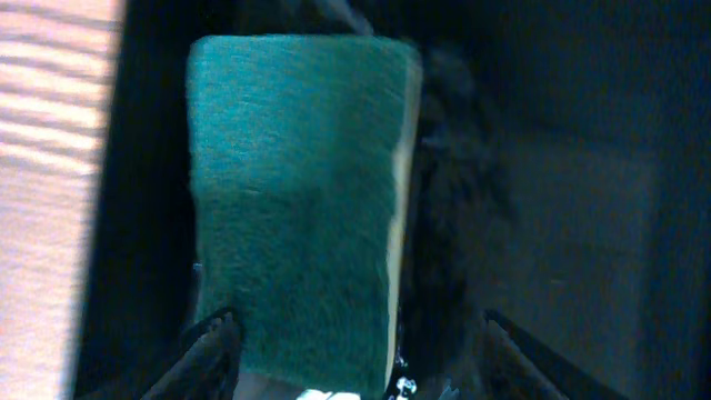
distance from camera to the green sponge at pixel (294, 200) (m)? Leave out the unit.
Answer: 0.092
Does the gap between the lens and the spot at pixel (118, 150) exceed 0.2 metres?
Answer: nope
Need to know the nearer one: the spot at pixel (358, 139) or the spot at pixel (644, 216).
Answer: spot at pixel (358, 139)
Tell me whether the spot at pixel (212, 155) is closer to the camera than the spot at pixel (388, 33).
Answer: yep
Camera-to-spot at pixel (419, 249) range (m)? Leave out the unit.
Answer: 0.122
In this image, is the spot at pixel (608, 37) over 0.05 metres away from the camera?
Answer: yep
